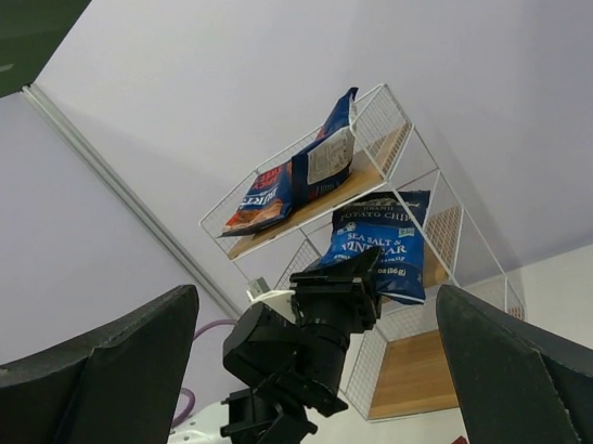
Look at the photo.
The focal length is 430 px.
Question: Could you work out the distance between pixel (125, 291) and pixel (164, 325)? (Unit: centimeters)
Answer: 99

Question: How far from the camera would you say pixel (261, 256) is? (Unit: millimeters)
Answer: 1097

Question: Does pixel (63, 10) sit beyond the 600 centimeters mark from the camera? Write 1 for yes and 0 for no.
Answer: 0

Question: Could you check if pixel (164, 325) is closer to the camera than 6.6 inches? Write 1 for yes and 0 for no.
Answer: 1

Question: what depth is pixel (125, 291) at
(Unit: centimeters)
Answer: 103

